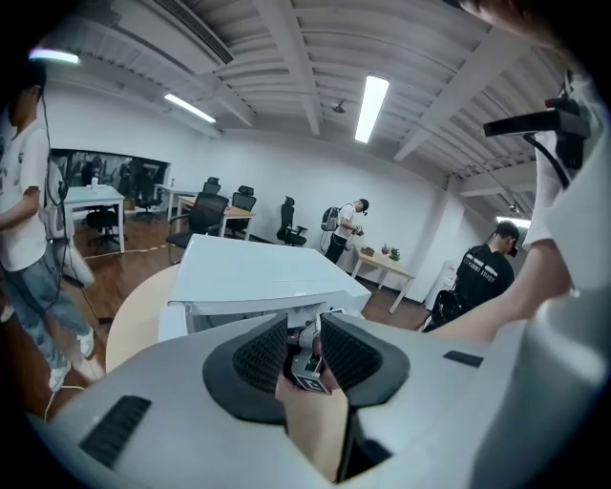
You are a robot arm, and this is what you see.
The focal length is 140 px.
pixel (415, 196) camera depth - 2426 millimetres
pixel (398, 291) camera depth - 2855 millimetres
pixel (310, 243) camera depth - 3101 millimetres
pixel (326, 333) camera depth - 98 millimetres
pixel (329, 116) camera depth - 2210 millimetres
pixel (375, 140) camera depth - 2333 millimetres
